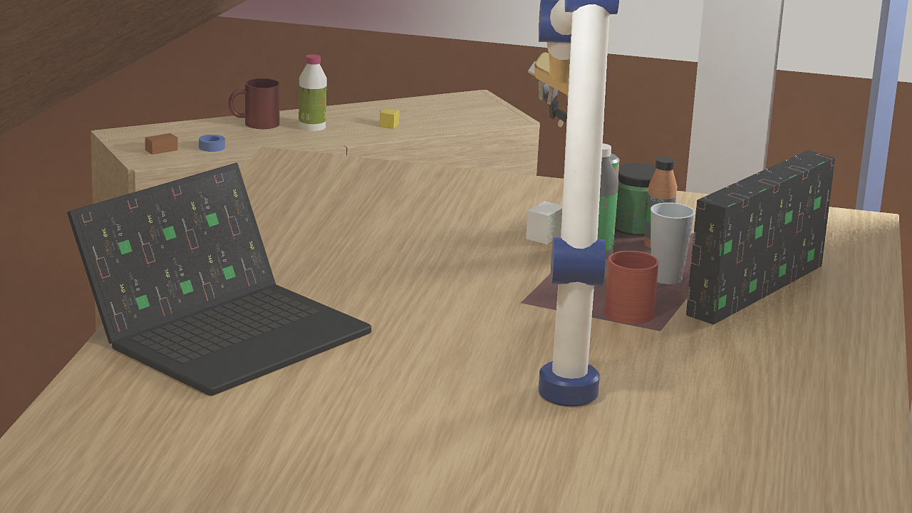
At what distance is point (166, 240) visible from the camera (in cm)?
284.2

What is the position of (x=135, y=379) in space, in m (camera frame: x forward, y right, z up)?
(2.669, -0.434, -0.166)

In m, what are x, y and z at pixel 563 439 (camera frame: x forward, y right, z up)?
(2.562, 0.139, -0.237)

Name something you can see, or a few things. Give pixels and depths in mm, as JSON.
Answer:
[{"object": "mug", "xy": [631, 287], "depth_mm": 2894}, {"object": "box", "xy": [759, 235], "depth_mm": 2964}]

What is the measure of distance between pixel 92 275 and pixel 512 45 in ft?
16.604

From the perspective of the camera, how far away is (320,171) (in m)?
3.476

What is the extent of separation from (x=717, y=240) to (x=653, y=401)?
1.056 feet

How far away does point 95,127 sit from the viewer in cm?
653.4

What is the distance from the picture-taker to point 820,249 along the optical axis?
10.312 feet

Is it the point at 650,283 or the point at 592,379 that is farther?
the point at 650,283

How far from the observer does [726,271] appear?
291.3cm

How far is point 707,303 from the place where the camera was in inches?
115.11

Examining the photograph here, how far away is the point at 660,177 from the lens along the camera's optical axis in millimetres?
3163

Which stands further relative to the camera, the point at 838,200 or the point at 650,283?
the point at 838,200

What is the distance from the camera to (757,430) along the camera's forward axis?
2610 mm

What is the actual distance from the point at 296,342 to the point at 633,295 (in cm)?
50.6

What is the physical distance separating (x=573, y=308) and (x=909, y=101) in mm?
4890

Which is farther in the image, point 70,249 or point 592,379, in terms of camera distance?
point 70,249
